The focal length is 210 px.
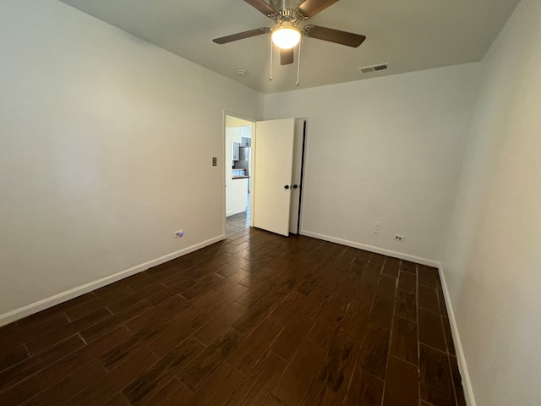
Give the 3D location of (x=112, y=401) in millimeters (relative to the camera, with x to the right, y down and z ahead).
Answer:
(-893, 1123, 1211)

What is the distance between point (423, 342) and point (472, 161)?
1773mm

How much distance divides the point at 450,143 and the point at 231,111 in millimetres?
3018

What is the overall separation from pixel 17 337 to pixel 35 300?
0.32 m

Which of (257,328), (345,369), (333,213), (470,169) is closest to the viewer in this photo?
(345,369)

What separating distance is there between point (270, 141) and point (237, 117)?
0.72 metres

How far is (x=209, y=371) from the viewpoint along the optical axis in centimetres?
140

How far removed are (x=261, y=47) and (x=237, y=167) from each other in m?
6.14

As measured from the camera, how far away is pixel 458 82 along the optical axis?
251cm

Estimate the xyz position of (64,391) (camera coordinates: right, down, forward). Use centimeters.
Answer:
(-121, 111, 126)

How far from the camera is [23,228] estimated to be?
1729 mm

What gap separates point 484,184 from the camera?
5.43 ft

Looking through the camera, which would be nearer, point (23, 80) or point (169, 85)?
point (23, 80)

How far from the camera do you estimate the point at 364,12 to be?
5.49 ft

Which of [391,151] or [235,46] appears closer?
[235,46]

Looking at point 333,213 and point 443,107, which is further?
point 333,213

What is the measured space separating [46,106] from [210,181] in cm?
182

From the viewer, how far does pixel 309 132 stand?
3.63 meters

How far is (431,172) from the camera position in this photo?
2.78 meters

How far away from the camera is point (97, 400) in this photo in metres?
1.21

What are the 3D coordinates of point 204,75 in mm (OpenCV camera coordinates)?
(-883, -1714, 2879)

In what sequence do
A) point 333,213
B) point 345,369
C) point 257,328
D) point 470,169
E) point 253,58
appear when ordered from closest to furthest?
point 345,369
point 257,328
point 470,169
point 253,58
point 333,213

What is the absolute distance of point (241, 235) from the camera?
3.89 m
